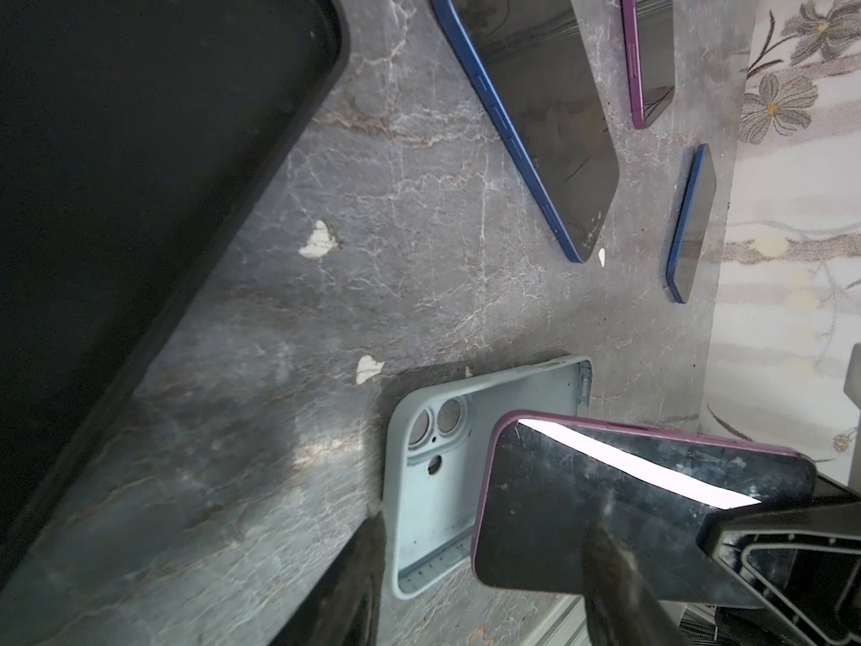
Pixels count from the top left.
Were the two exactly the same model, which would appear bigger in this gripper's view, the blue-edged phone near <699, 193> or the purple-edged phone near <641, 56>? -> the purple-edged phone
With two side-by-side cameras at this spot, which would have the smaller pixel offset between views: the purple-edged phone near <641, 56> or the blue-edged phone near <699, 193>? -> the blue-edged phone
